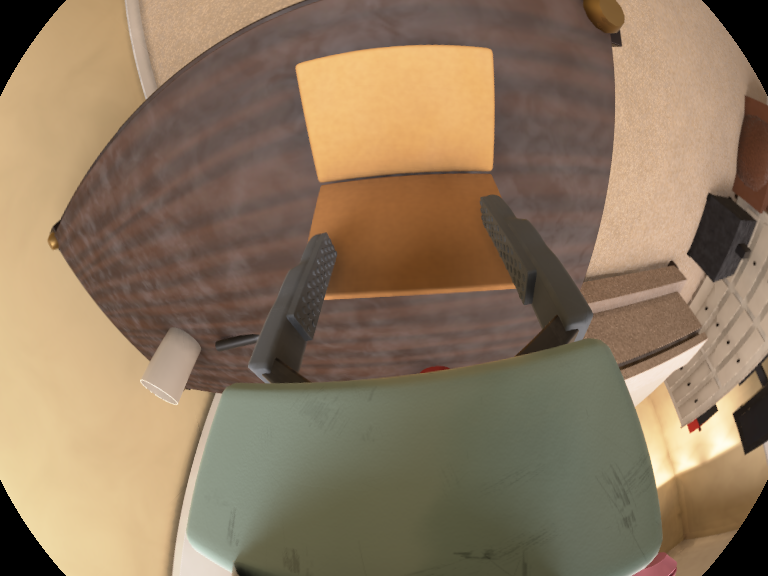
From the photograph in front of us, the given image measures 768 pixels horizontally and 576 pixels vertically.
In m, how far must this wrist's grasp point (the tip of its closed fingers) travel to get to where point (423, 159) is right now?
0.08

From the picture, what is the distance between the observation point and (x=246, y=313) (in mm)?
376

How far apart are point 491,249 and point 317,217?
11.7cm

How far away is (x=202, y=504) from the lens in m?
0.03

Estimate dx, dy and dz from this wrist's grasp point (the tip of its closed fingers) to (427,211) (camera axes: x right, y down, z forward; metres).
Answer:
(0.018, -0.018, 0.032)

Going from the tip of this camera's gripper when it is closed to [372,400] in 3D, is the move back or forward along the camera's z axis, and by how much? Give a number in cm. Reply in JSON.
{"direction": "back", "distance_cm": 8.9}

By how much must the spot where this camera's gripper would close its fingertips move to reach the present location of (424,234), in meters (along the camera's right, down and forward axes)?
(0.014, 0.000, 0.023)

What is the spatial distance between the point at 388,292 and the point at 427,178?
0.10 meters

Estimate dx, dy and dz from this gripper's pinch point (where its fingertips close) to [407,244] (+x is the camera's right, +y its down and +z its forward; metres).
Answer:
(0.003, 0.006, 0.021)

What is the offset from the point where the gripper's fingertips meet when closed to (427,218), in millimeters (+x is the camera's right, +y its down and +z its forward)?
(17, -12, 29)

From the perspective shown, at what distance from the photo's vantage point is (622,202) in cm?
91.7

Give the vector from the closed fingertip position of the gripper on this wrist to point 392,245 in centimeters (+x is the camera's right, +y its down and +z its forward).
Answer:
(-0.6, 0.7, 2.2)

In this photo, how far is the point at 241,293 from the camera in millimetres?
346

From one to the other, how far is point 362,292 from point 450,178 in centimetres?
11.1

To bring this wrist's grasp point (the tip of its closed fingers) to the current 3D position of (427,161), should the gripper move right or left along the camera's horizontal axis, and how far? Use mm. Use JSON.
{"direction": "right", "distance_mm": 22}

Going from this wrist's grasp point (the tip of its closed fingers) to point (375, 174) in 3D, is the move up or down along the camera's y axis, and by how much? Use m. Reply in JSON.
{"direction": "up", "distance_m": 0.055}

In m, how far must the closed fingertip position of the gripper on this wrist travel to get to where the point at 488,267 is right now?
0.05

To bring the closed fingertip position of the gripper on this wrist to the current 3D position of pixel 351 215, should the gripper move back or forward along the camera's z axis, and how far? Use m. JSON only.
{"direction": "forward", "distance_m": 0.038}

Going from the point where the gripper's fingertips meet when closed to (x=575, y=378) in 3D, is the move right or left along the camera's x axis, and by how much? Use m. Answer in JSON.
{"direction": "right", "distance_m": 0.020}

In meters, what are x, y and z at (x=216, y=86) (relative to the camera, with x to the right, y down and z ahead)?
(-0.164, -0.197, 0.160)
